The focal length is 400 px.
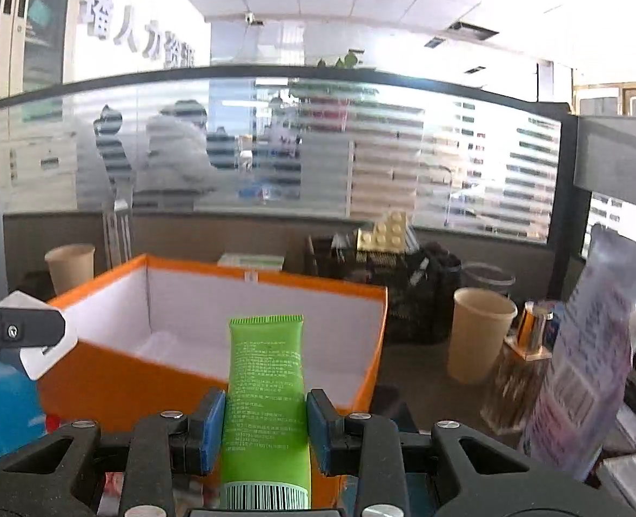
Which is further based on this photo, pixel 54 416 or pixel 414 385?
pixel 414 385

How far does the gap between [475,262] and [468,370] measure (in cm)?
21.8

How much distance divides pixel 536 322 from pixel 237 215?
1.375 feet

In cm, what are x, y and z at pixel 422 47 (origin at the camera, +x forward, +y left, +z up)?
(470.7, -144.6, 278.7)

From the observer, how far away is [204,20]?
13.717 ft

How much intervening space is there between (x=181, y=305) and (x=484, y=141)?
481 mm

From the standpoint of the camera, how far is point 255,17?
14.167 ft

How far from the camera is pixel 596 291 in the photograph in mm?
226

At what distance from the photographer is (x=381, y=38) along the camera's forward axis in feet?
15.28

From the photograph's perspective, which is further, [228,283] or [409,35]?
[409,35]

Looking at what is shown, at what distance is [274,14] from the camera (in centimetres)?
426.2

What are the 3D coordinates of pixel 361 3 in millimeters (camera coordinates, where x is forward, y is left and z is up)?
(3788, -571, 2804)

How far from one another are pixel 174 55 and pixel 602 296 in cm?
402.4

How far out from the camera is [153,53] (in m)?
2.90

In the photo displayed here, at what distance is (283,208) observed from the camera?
58.1cm

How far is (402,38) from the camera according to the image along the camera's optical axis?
466.6cm

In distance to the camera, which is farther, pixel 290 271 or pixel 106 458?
pixel 290 271

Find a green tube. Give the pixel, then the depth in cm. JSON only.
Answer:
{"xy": [266, 400], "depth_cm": 13.1}
